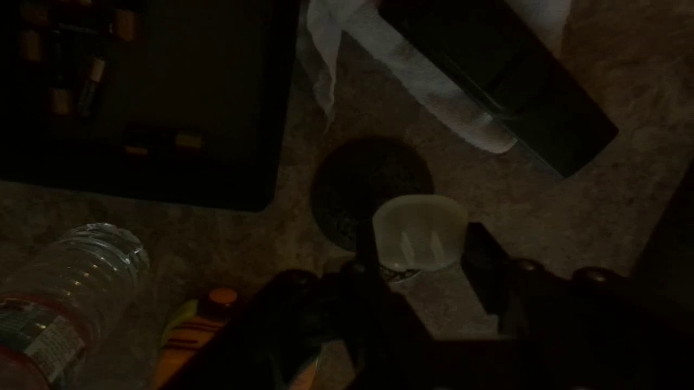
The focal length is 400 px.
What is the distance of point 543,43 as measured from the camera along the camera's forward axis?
247mm

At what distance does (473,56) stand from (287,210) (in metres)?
0.167

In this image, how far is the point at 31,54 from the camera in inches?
9.33

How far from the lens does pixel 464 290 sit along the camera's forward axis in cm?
34.2

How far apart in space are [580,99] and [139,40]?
0.288 meters

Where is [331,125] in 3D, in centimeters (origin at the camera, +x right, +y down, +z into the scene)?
(-1.3, -5.1, 28.3)

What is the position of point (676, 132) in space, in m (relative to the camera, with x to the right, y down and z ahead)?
(0.255, -0.050, 0.309)

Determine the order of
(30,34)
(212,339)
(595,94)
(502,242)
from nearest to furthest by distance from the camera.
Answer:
(212,339), (30,34), (595,94), (502,242)

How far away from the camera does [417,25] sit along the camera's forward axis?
0.714ft

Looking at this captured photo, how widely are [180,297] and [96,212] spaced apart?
90mm

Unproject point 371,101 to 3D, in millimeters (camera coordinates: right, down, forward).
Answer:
(16, -67, 280)

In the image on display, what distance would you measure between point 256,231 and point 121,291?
3.80 inches

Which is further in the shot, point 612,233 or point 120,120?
point 612,233

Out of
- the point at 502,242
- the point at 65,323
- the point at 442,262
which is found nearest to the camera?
the point at 442,262

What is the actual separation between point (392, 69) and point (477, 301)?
213 mm

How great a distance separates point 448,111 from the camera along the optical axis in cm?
27.7

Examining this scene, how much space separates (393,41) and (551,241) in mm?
215

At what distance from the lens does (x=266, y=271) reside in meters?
0.318

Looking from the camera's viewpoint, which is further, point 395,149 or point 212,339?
point 395,149

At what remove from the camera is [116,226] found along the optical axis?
294 mm

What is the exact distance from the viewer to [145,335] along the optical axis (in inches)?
12.95

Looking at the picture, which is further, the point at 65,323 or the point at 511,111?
the point at 511,111

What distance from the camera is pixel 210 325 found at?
0.292 metres
